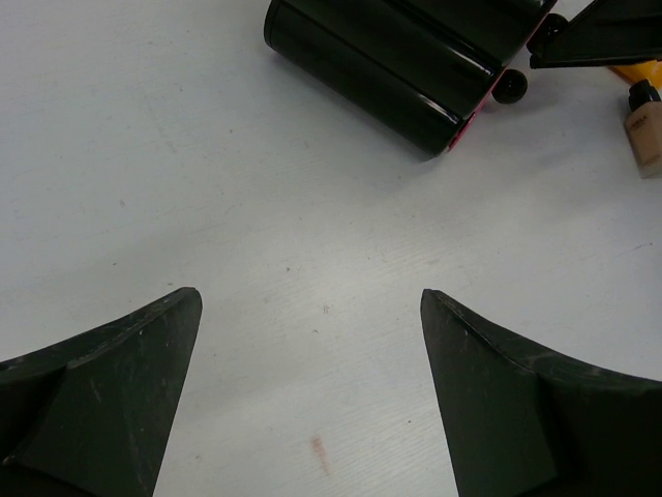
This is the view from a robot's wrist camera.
<question>Find which of the orange tube located at (633, 74) and point (630, 20) lies farther from the camera. Format: JSON</question>
<answer>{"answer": "orange tube located at (633, 74)"}</answer>
<question>How far does point (628, 159) lie from the point of view of this shot, in millimetres? Format: JSON</question>
<answer>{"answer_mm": 402}</answer>
<question>Given point (304, 103) and point (175, 466), return the one closer to the camera. Format: JSON</question>
<answer>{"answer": "point (175, 466)"}</answer>
<question>Find out if point (55, 182) is farther than 600 mm from the camera
Format: JSON</question>
<answer>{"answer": false}</answer>
<question>Camera-to-point (339, 261) range, in millimetres? Format: JSON</question>
<answer>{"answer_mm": 343}</answer>
<question>So how far is the orange tube located at (633, 74) from point (304, 103), in millimetres? Format: JSON</question>
<answer>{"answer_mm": 350}</answer>
<question>Say the depth of point (338, 129). (Unit: millimetres) Format: JSON</question>
<answer>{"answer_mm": 377}</answer>
